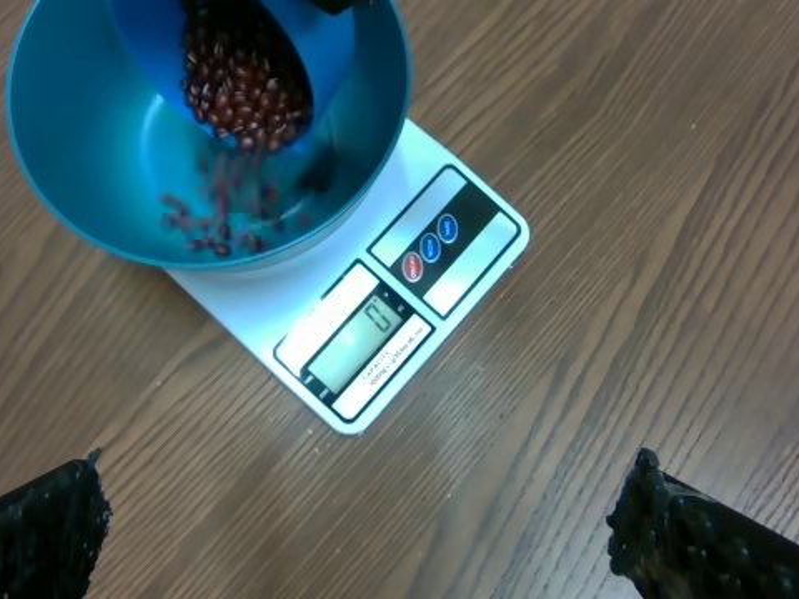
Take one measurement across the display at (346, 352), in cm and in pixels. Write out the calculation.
Physical size ≈ 5.3 cm
Edge pixels: (321, 381), (389, 305)
Size in the image = √((389 - 321)² + (381 - 305)²) = 102 px
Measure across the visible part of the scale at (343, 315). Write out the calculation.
Physical size ≈ 15.1 cm
Edge pixels: (259, 358), (451, 155)
Size in the image = √((451 - 259)² + (358 - 155)²) = 279 px
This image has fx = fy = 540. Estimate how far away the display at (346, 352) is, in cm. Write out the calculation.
Distance from the camera = focal length × physical size / size in the image = 540 × 5.3 / 102 = 28.1 cm
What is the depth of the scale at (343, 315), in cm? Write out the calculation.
Distance from the camera = focal length × physical size / size in the image = 540 × 15.1 / 279 = 29.2 cm
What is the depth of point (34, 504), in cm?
7.7
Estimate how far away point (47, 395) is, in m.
0.297
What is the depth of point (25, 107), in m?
0.224
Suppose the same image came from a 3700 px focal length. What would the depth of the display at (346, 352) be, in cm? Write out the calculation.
Distance from the camera = focal length × physical size / size in the image = 3700 × 5.3 / 102 = 192.3 cm
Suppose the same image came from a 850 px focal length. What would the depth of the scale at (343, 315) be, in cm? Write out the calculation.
Distance from the camera = focal length × physical size / size in the image = 850 × 15.1 / 279 = 46.0 cm
